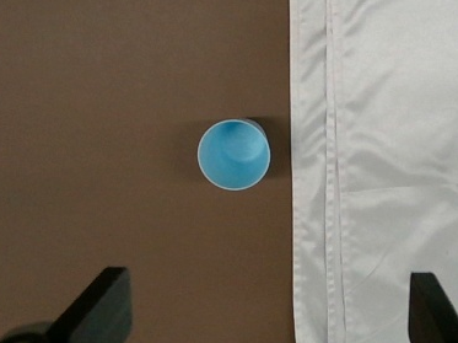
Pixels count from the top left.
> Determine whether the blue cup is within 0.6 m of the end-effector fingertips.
yes
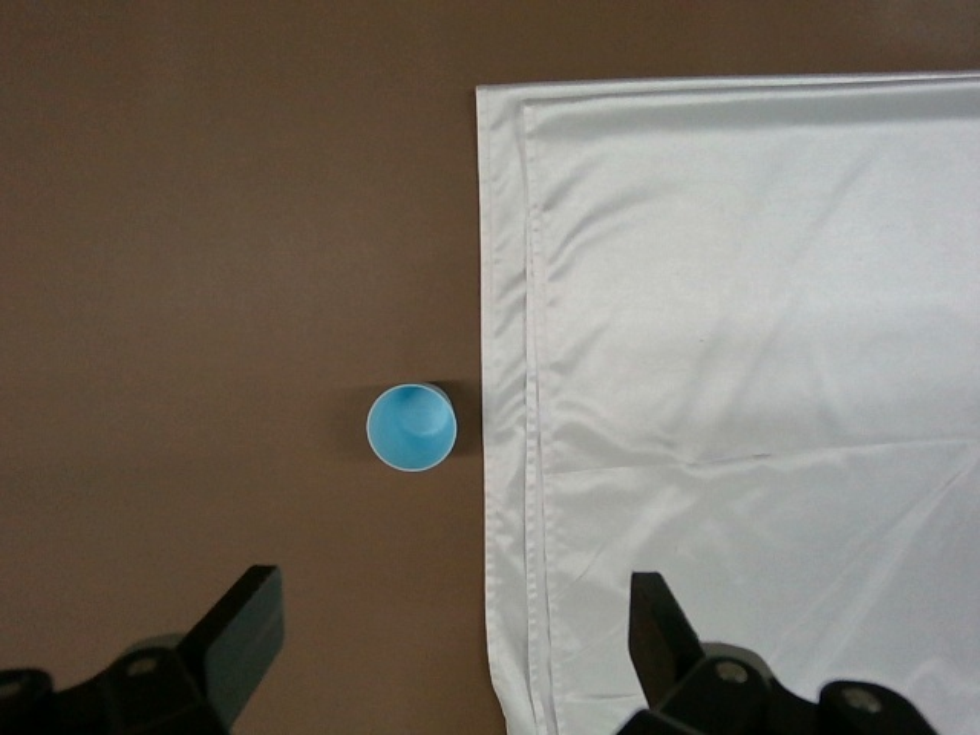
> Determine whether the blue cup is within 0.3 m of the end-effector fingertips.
no
